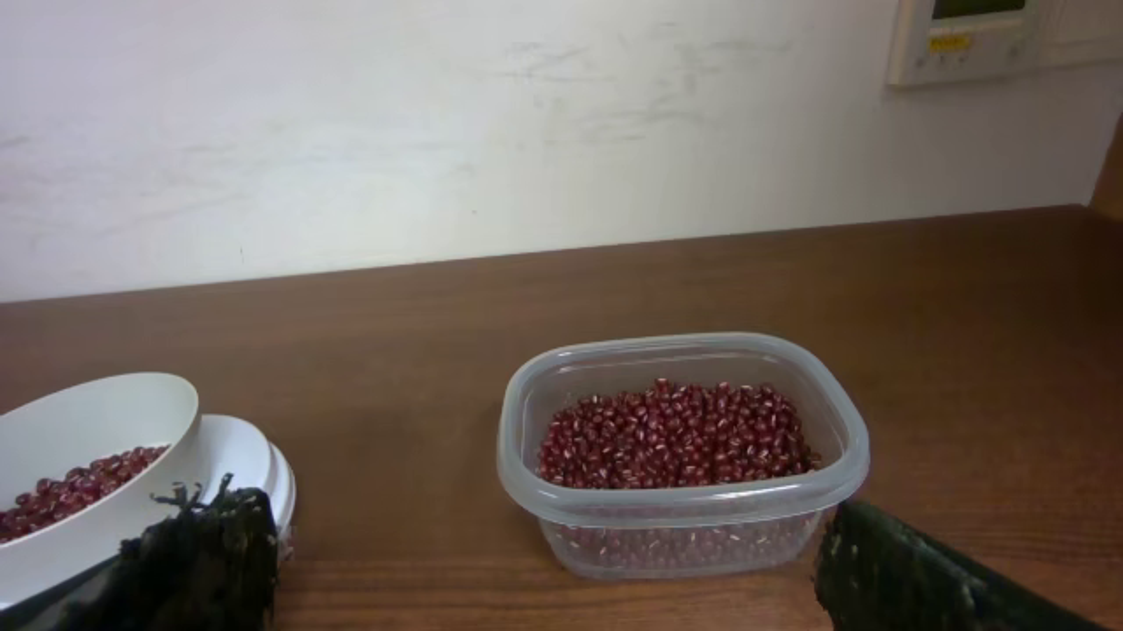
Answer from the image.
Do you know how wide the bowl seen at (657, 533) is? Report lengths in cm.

About 15.4 cm.

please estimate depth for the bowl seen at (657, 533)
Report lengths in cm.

The bowl seen at (657, 533) sits about 23.7 cm away.

